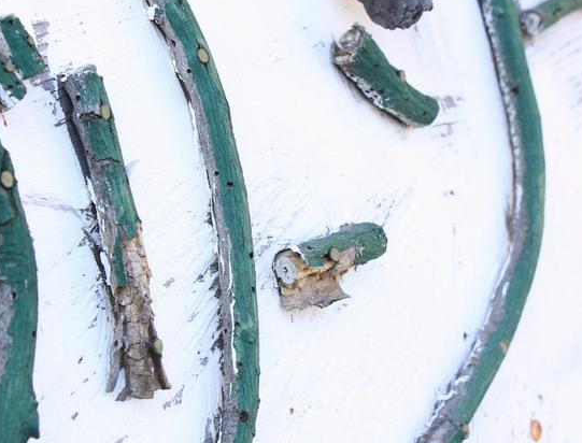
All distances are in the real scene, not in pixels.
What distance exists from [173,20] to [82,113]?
83 millimetres

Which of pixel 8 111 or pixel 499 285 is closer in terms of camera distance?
pixel 8 111

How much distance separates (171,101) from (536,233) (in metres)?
0.31

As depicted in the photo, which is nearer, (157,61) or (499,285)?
(157,61)

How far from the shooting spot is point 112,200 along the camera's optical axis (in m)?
0.65

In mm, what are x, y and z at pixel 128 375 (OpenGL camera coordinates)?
(-88, -83, -670)

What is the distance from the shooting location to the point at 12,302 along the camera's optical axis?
2.04ft

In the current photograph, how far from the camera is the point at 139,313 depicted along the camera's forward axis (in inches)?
26.1

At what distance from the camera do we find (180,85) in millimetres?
700

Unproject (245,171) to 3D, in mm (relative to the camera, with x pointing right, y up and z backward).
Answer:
(-27, 30, -730)

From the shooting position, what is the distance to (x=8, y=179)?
24.2 inches

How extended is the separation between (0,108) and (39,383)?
0.47 ft

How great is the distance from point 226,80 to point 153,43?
0.17 feet

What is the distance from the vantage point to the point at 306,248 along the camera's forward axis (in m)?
0.74

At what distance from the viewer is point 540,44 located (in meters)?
0.93

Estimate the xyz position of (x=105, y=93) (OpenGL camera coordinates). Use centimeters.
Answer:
(-10, 7, -66)

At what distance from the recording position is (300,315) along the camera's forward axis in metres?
0.76

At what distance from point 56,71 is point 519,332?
0.41 metres

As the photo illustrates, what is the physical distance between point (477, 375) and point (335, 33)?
0.25 metres

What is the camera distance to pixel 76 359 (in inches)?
25.9
